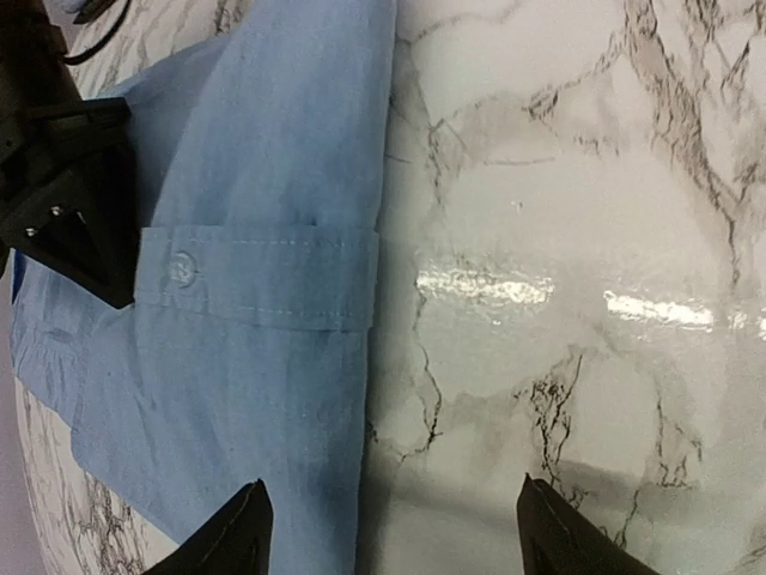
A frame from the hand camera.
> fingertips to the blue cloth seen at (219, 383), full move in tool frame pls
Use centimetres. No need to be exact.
6 left, then 0 up, then 4 forward
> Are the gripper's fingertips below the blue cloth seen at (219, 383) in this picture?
yes
